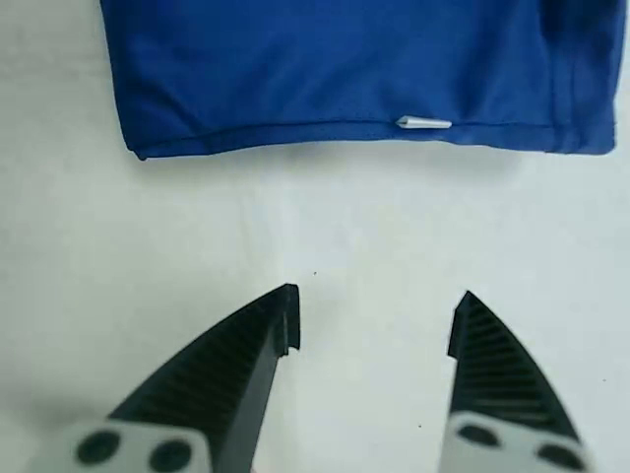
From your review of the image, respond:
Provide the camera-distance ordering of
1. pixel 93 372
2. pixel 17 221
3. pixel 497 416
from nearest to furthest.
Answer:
1. pixel 497 416
2. pixel 17 221
3. pixel 93 372

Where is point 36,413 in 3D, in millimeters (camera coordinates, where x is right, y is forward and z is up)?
(-158, 243, -97)

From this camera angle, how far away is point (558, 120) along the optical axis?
13.8cm

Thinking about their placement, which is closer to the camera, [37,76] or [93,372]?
[37,76]

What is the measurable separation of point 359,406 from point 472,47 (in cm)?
17.6

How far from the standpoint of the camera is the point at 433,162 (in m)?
0.178

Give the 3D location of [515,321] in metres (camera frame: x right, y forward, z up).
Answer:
(0.088, 0.206, -0.039)

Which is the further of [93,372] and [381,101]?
[93,372]

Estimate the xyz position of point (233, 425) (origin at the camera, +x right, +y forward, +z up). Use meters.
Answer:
(-0.017, 0.083, -0.035)

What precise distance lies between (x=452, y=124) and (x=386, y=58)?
1.16 inches

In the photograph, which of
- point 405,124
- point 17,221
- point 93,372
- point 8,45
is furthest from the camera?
point 93,372

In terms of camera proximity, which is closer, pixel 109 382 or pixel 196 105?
pixel 196 105

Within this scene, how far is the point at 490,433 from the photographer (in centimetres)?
7.5

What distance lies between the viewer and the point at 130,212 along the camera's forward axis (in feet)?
0.628

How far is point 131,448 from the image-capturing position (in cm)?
7.1

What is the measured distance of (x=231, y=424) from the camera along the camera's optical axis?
0.269 ft

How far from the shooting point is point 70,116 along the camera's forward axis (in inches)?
6.91

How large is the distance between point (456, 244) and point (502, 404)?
4.45 inches

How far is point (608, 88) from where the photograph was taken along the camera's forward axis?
13.8cm

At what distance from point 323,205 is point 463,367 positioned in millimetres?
104

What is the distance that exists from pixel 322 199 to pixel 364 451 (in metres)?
0.148

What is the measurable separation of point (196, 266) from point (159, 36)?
0.325 feet

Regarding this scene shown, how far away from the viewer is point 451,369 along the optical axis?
0.717ft
